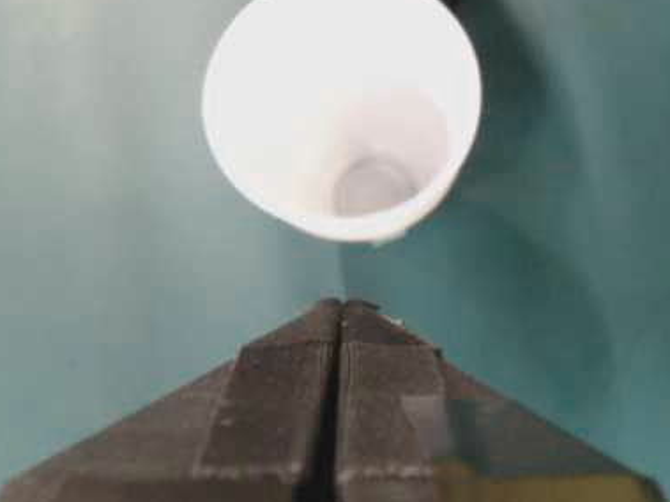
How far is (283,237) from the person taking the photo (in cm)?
37.8

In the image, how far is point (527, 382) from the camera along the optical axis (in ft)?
1.139

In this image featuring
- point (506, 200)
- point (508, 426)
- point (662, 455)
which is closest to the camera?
point (508, 426)

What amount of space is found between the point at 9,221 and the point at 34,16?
8.3cm

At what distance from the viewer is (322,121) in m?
0.374

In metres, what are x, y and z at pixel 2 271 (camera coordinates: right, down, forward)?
(-0.115, 0.007, 0.391)

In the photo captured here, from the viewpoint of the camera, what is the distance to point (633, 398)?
1.114ft

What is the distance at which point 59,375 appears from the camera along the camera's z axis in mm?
374

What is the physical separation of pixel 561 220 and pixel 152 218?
139 millimetres

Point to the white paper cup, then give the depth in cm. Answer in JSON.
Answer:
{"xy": [342, 99], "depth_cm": 37.3}

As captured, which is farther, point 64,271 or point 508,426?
point 64,271

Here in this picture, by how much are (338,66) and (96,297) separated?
0.372 ft

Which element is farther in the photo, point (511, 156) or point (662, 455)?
point (511, 156)

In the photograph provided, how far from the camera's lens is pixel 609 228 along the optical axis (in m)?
0.360

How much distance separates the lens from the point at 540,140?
375mm

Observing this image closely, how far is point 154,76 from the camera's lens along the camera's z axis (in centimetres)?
40.9

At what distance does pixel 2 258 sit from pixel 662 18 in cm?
24.4

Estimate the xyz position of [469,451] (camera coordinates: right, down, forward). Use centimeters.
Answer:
(0.9, 1.4, 7.4)
